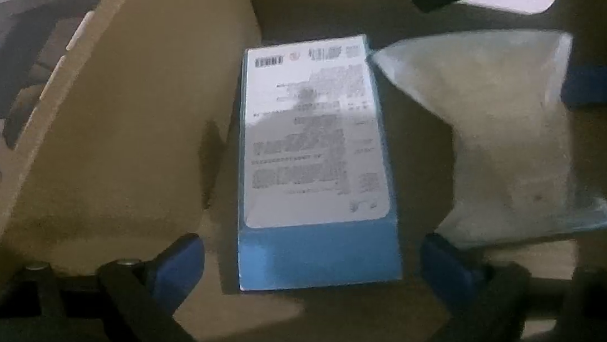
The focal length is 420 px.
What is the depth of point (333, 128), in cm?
20.8
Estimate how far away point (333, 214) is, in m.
0.187
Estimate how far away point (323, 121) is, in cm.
21.1
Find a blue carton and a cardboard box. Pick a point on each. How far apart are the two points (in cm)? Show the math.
Blue carton: at (319, 219), depth ~ 18.7 cm
Cardboard box: at (127, 148), depth ~ 14.9 cm
Offset in the image plane ~ 8.1 cm
Depth offset = 18.7 - 14.9 = 3.8 cm
Distance = sqrt(offset in the image plane**2 + depth offset**2) = sqrt(8.1**2 + 3.8**2) = 8.9 cm
